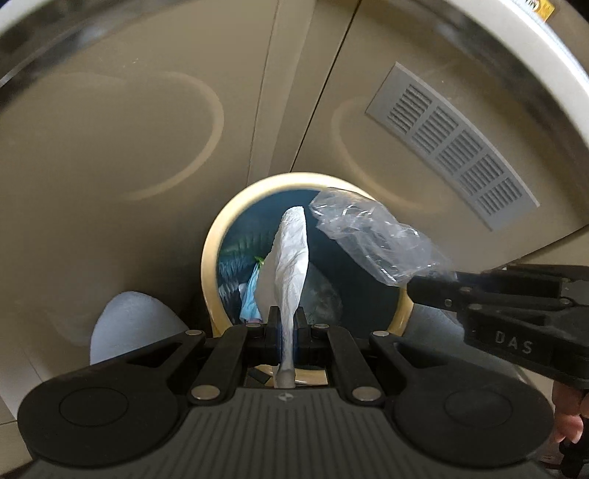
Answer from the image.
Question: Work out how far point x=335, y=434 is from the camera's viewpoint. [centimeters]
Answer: 4.6 centimeters.

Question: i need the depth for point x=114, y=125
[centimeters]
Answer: 14.8 centimeters.

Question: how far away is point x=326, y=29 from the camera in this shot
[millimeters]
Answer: 227 millimeters.

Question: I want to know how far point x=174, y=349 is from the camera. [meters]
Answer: 0.085 meters.

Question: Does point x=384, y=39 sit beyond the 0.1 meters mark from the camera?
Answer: Yes.

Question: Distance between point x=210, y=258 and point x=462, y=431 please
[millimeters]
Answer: 293 millimeters.

